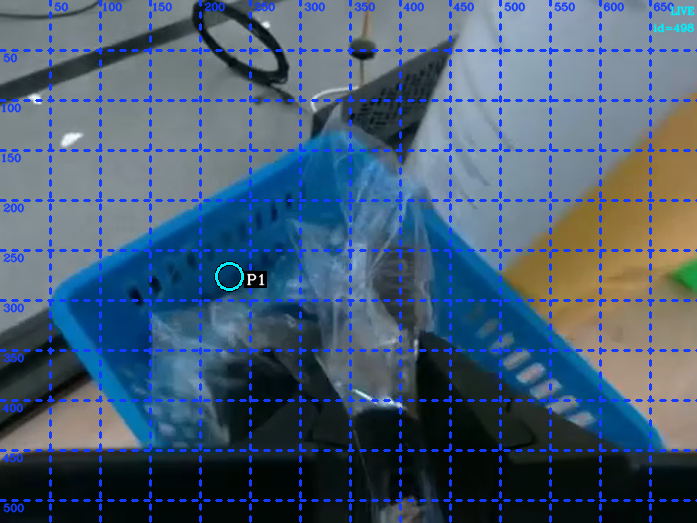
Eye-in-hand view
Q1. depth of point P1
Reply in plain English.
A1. Close to 18.1 centimetres.

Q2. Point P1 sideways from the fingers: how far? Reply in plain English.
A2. Just about 5.6 centimetres left.

